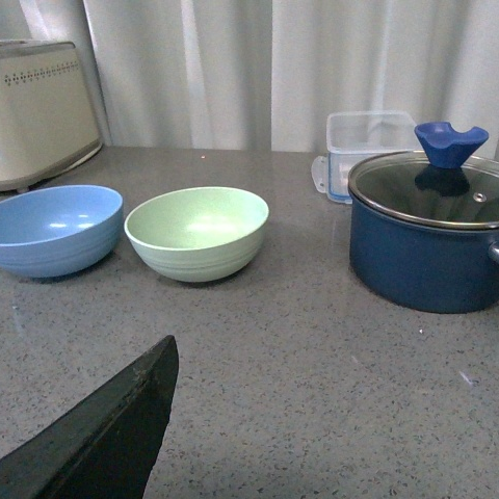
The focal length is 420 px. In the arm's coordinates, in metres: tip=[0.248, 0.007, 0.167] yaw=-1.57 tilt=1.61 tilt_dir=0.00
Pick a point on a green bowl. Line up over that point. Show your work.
Green bowl: pixel (198, 234)
Going straight down, the gripper lands: below the picture
Offset right in the picture ≈ -0.127 m
Offset up in the picture ≈ 0.322 m
Picture right, in the arm's axes = (cos(yaw), sin(yaw)) = (cos(-1.57), sin(-1.57)) = (0.001, -1.000)
Picture up, in the arm's axes = (-sin(yaw), cos(yaw)) = (1.000, 0.001)
Move = offset right × picture right + offset up × picture up = -0.127 × (0.001, -1.000) + 0.322 × (1.000, 0.001) = (0.322, 0.127) m
Goal = tip + move = (0.248, 0.007) + (0.322, 0.127) = (0.570, 0.134) m
Distance to move = √(0.322² + 0.127²) = 0.346 m
Already lined up (within 0.02 m)? 0.346 ≥ 0.02, so no
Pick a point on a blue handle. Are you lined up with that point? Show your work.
Blue handle: pixel (447, 148)
Going straight down, the gripper lands: below the picture
Offset right in the picture ≈ 0.106 m
Offset up in the picture ≈ 0.260 m
Picture right, in the arm's axes = (cos(yaw), sin(yaw)) = (cos(-1.57), sin(-1.57)) = (0.001, -1.000)
Picture up, in the arm's axes = (-sin(yaw), cos(yaw)) = (1.000, 0.001)
Move = offset right × picture right + offset up × picture up = 0.106 × (0.001, -1.000) + 0.260 × (1.000, 0.001) = (0.260, -0.106) m
Goal = tip + move = (0.248, 0.007) + (0.260, -0.106) = (0.508, -0.099) m
Distance to move = √(0.260² + (-0.106)²) = 0.281 m
Lined up (within 0.02 m)? 0.281 ≥ 0.02, so no
